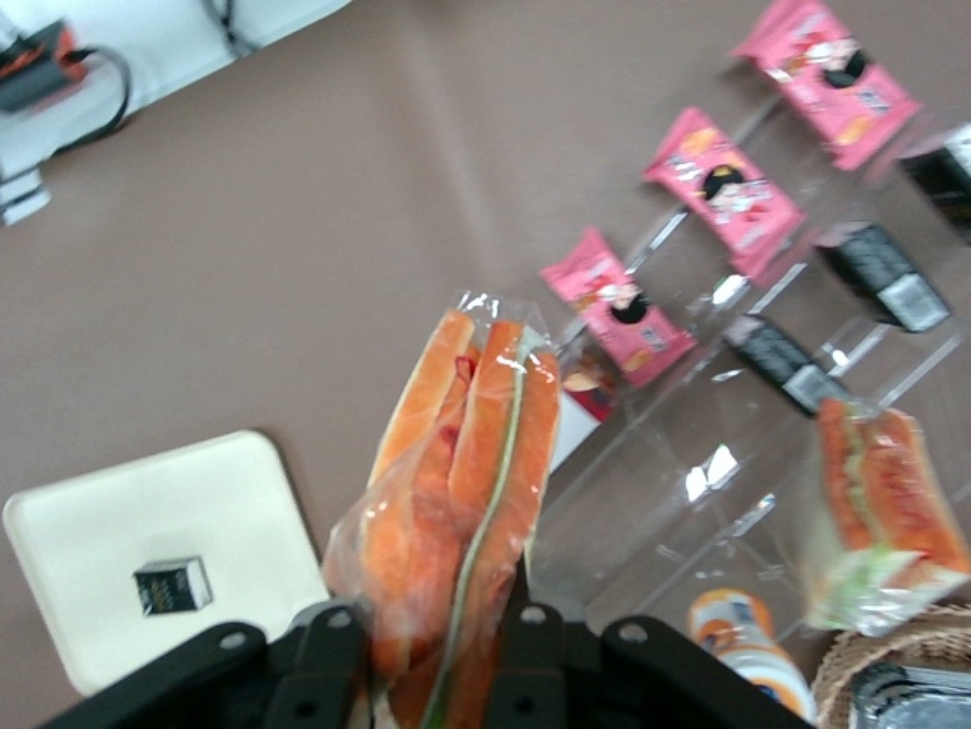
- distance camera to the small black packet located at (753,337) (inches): 14.2
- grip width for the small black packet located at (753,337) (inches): 1.1
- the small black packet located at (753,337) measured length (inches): 2.8
